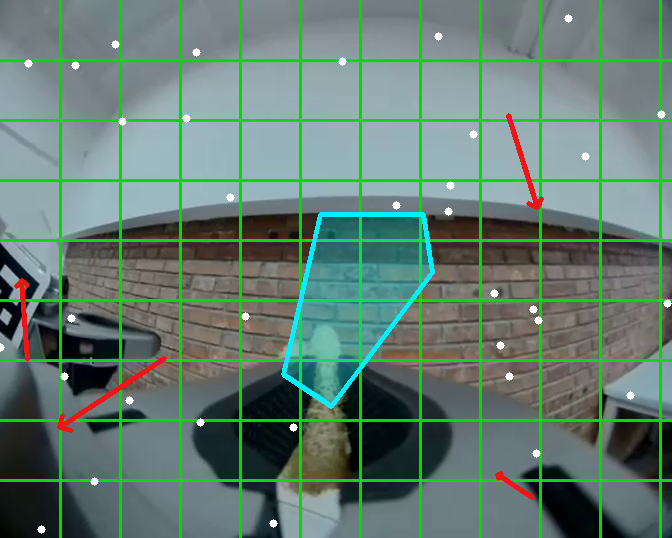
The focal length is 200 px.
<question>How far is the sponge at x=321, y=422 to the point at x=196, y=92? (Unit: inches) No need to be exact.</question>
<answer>Measured point to point, the sponge at x=321, y=422 and the point at x=196, y=92 are 57in apart.</answer>
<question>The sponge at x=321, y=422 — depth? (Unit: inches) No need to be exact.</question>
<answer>The sponge at x=321, y=422 lies at roughly 4in from the camera.</answer>
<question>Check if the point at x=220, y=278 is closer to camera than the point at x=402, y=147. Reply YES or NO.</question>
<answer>NO</answer>
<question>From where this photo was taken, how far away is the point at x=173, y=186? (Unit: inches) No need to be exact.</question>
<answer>The range from the camera to the point at x=173, y=186 is 22in.</answer>
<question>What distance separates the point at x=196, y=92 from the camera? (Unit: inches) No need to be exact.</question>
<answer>Along the camera's viewing axis, the point at x=196, y=92 is 28in out.</answer>
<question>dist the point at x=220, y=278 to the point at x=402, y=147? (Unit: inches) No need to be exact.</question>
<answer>The 3D distance between the point at x=220, y=278 and the point at x=402, y=147 comes to 28in.</answer>
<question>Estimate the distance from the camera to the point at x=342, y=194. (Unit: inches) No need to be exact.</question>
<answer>The distance between the lens and the point at x=342, y=194 is 19in.</answer>
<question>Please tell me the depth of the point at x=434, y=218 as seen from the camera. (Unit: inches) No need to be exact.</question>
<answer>The point at x=434, y=218 lies at roughly 23in from the camera.</answer>
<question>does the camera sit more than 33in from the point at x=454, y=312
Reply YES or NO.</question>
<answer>NO</answer>
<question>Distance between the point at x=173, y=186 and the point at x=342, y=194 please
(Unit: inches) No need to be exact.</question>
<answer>Going straight from the point at x=173, y=186 to the point at x=342, y=194 covers 25in.</answer>
